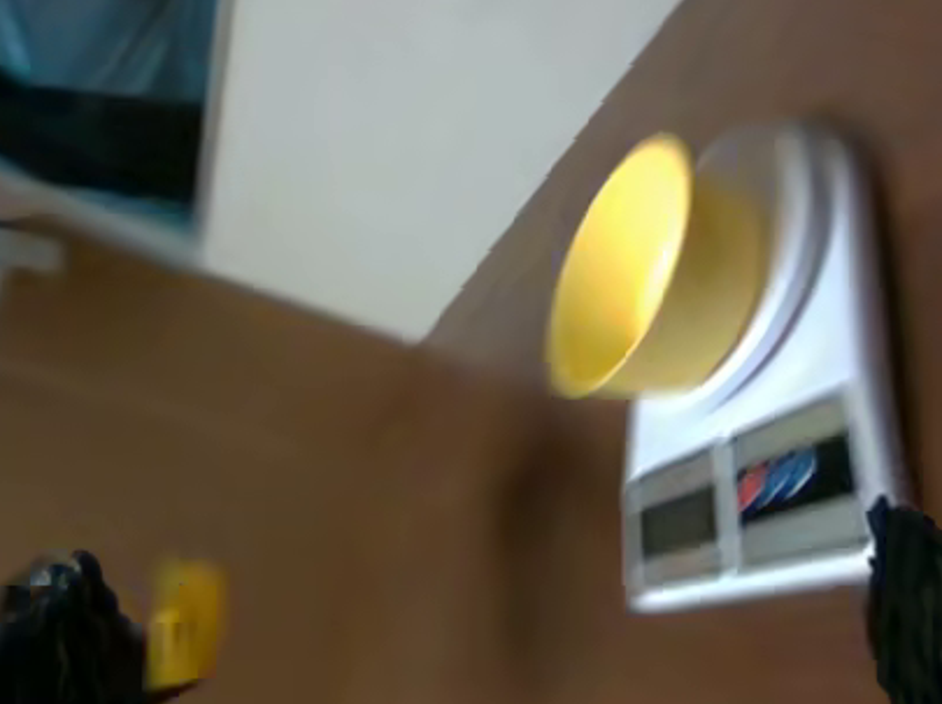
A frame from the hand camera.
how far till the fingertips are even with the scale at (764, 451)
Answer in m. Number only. 0.176
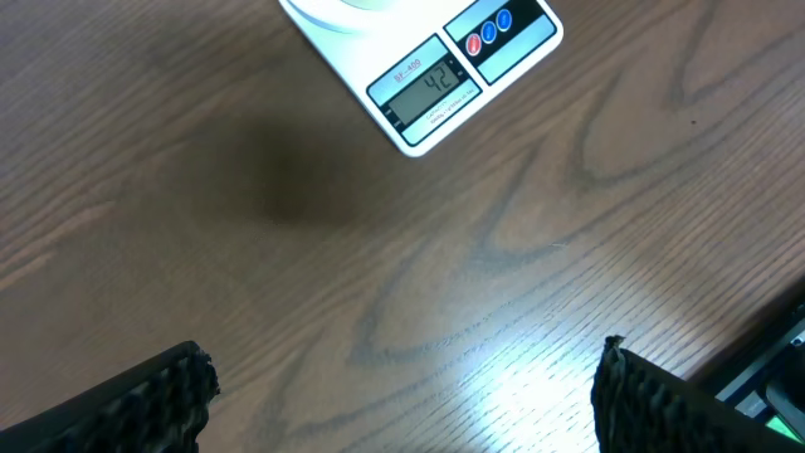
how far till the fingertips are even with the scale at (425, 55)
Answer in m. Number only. 0.251
